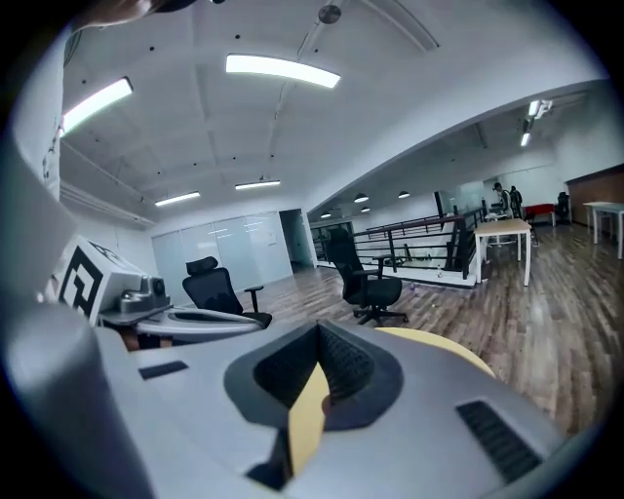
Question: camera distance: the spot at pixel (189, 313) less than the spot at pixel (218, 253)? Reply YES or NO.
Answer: YES

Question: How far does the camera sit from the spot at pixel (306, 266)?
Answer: 5.4 m, roughly.

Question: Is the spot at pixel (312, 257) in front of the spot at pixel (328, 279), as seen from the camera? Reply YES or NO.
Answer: NO

